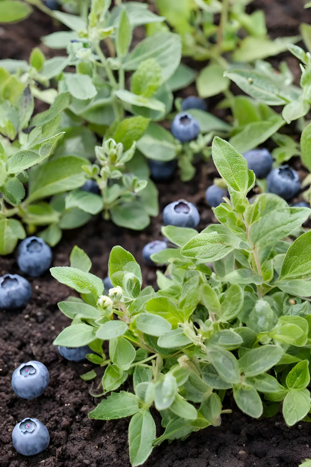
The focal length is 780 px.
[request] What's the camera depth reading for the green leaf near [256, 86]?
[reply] Somewhere near 33.4 cm.
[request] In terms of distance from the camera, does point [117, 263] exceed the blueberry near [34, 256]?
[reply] no
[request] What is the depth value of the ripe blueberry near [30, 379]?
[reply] I'd say 29.4 cm.
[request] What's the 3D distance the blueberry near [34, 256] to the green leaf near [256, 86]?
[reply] About 12.0 cm, straight-line.
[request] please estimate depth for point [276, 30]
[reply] It's about 44.3 cm away.
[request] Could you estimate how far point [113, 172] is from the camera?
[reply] Roughly 33.0 cm from the viewpoint.
